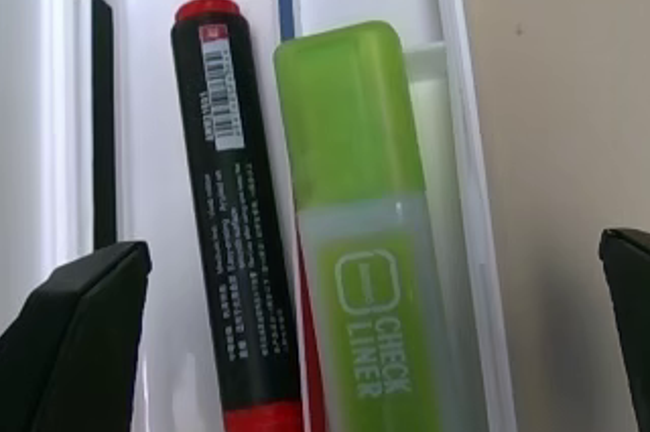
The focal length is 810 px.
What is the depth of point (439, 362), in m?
0.153
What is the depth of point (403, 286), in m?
0.152
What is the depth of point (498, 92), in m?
0.176
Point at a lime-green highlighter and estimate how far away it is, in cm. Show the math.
Position in the image: (342, 80)
Opposite edges: (314, 311), (439, 294)
Size in pixels = sqrt((439 - 314)**2 + (311 - 294)**2) = 126 px
Actual size ~ 2.4 cm
Distance = focal length * actual size / size in pixels = 810 * 2.4 / 126 = 15.4 cm
